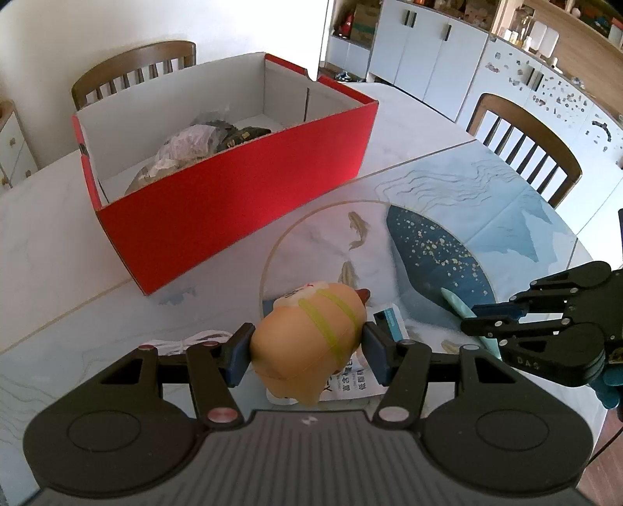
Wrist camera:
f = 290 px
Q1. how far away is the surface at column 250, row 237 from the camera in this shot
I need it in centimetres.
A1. 28.3 cm

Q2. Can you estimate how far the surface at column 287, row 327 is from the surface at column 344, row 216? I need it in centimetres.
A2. 21.2 cm

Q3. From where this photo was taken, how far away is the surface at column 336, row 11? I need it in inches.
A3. 83.5 in

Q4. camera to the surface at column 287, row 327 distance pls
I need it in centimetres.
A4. 12.1 cm

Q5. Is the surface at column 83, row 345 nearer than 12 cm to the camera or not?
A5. Nope

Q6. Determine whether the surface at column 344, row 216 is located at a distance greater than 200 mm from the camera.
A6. Yep

